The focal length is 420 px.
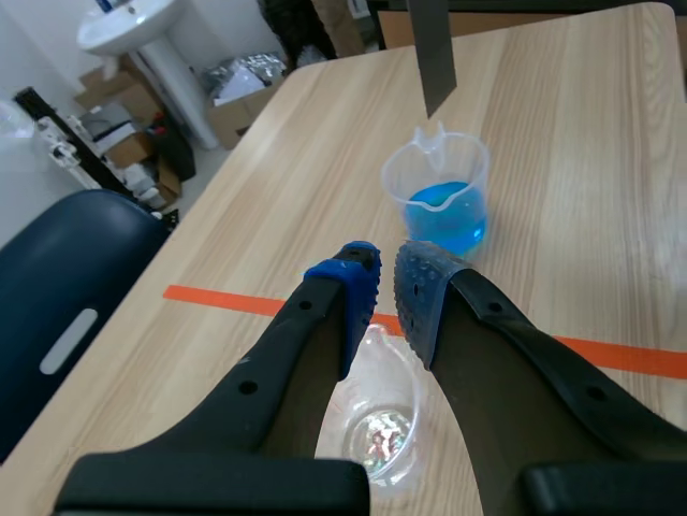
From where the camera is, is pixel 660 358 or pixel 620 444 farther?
pixel 660 358

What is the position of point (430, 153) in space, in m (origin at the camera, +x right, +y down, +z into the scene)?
(0.080, -0.107, 0.402)

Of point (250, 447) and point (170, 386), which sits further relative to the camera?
point (170, 386)

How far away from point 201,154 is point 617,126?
8.156ft

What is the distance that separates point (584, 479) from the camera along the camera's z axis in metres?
0.050

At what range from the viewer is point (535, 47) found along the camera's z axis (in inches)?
23.36

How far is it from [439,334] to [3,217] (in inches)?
85.68

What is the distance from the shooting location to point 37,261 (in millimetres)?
602

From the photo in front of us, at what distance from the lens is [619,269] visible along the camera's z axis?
0.341 meters

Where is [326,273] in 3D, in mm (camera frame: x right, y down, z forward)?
(-6, 2, 117)

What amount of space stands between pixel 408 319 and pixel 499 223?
30.9 centimetres

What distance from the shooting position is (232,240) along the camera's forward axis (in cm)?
54.7

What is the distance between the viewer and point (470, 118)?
539 mm

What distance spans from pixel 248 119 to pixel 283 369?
251.7 cm

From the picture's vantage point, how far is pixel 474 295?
10.8cm

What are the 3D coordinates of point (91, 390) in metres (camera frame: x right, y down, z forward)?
(-0.281, 0.138, 0.460)

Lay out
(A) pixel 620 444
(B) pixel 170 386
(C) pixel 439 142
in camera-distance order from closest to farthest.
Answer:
(A) pixel 620 444
(C) pixel 439 142
(B) pixel 170 386

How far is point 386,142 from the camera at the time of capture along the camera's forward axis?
57.0cm

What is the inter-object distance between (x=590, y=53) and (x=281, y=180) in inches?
17.35

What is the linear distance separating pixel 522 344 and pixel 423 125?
52.7cm

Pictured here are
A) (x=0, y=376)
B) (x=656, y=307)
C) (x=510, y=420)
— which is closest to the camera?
(x=510, y=420)

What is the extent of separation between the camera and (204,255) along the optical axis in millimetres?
548

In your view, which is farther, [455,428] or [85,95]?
[85,95]
